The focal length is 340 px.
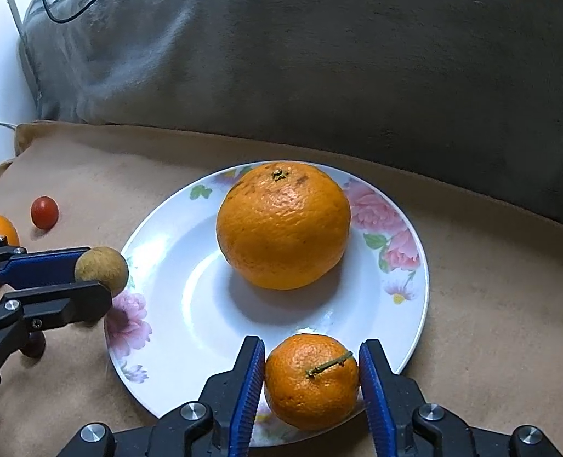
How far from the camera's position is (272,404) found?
109 millimetres

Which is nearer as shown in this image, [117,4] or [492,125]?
[492,125]

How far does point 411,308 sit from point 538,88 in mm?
143

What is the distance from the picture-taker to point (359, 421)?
13.8 centimetres

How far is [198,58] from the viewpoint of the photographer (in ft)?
0.73

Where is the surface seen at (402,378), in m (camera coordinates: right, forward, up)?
(0.036, 0.089, -0.044)

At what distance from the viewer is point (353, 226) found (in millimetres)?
199

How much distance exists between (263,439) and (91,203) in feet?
0.88

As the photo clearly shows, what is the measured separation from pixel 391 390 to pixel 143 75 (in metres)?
0.29

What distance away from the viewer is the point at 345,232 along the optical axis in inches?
6.73

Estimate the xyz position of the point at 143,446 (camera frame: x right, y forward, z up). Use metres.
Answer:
(-0.035, 0.065, -0.052)

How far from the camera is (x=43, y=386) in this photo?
170mm

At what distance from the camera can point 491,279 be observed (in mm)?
171

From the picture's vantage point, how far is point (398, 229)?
0.18 meters

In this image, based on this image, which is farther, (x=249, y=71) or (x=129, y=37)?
(x=129, y=37)

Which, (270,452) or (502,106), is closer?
(270,452)

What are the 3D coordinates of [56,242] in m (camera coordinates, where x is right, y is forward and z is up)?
(-0.209, 0.263, -0.007)

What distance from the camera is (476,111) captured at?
0.17 meters

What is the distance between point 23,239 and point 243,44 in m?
0.29

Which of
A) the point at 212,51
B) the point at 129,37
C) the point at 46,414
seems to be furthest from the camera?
the point at 129,37

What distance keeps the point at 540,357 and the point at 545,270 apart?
0.196 feet

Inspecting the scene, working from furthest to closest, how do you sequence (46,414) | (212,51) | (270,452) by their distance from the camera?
1. (212,51)
2. (46,414)
3. (270,452)

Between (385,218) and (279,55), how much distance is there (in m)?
0.12
